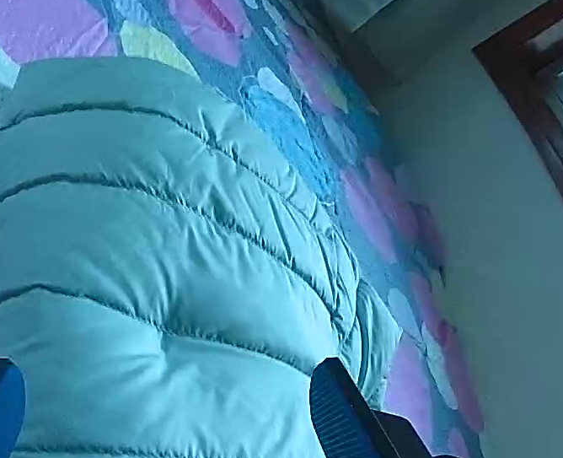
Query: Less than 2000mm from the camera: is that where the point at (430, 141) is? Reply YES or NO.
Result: YES.
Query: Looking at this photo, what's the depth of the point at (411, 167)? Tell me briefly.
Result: Roughly 1045mm from the viewpoint.
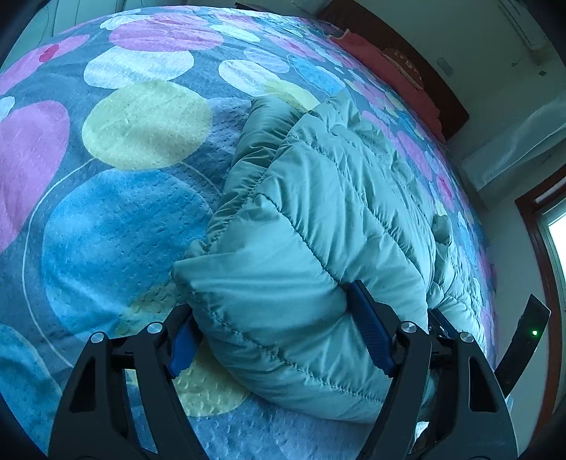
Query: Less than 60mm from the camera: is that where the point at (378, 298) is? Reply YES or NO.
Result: NO.
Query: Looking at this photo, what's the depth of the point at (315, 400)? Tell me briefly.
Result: Roughly 87mm from the viewpoint.
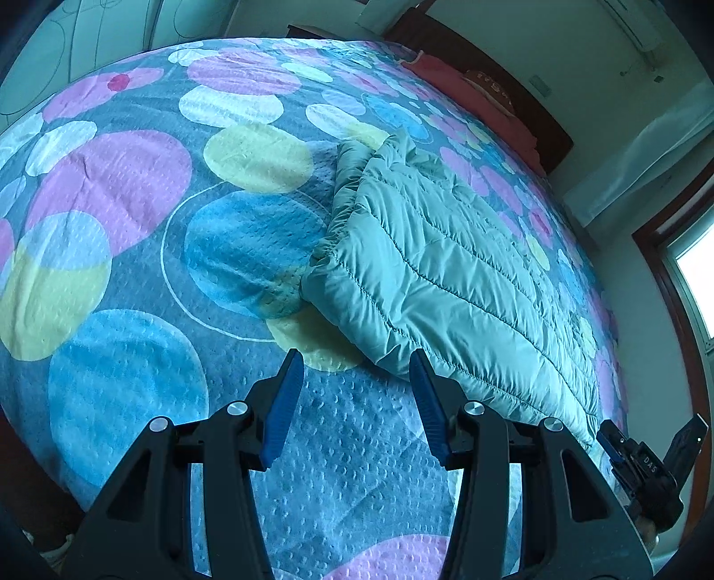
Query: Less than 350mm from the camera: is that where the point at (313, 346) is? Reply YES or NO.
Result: YES.
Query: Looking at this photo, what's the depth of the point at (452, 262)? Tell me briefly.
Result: Roughly 205mm from the viewpoint.
